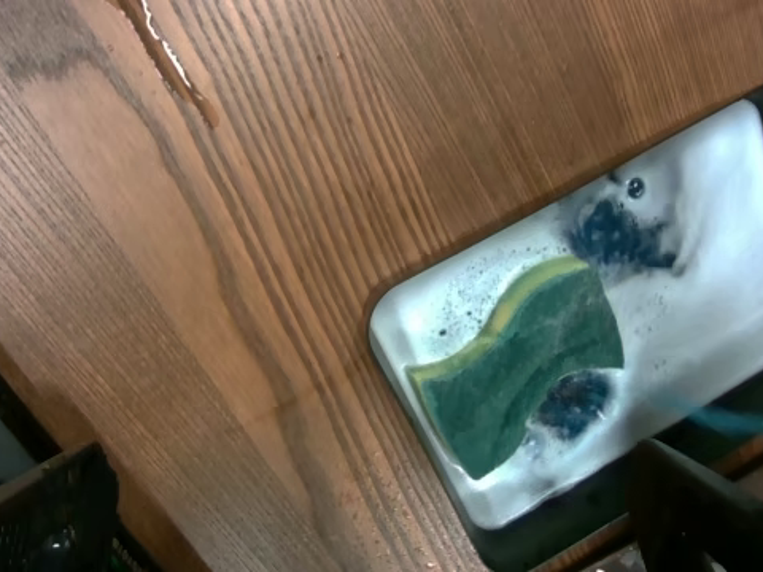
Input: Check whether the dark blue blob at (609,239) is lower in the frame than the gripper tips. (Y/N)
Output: N.
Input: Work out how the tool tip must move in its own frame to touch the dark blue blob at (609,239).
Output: Right by 5.4 in; down by 1.3 in; forward by 8.1 in.
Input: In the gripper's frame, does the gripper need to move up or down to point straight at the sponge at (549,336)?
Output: Down.
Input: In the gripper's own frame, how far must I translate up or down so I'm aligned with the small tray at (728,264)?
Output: Down by 2.1 in.
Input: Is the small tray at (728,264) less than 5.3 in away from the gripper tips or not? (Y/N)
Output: N.
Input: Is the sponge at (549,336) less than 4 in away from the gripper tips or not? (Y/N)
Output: N.
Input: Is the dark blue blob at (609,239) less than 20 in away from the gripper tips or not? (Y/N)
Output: Y.
